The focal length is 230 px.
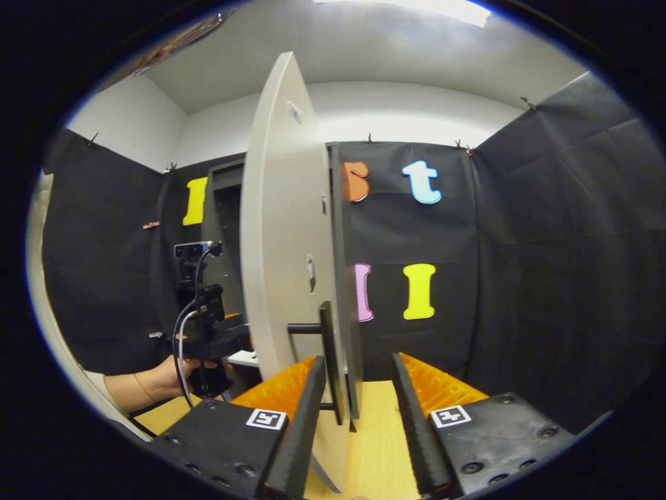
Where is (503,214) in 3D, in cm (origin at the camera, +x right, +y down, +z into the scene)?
(78.8, -19.8, 80.7)

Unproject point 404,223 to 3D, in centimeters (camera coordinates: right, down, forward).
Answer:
(34.7, -14.7, 104.7)

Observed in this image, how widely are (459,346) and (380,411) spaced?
67.7cm

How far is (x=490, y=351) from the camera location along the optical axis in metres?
0.83

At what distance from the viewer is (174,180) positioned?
34.54 inches

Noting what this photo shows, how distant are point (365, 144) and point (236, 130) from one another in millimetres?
815

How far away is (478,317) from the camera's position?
0.97 meters

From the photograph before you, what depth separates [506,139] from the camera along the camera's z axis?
63.7cm

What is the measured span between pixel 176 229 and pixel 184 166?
1.281 ft

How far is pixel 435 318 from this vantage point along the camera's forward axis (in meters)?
1.03

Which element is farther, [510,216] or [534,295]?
[510,216]

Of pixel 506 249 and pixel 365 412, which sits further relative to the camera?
pixel 506 249

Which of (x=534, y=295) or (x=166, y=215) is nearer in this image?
(x=534, y=295)

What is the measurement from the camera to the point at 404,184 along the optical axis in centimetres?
105.3

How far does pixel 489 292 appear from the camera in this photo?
911mm

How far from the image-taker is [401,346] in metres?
1.05

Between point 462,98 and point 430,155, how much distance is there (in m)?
0.92
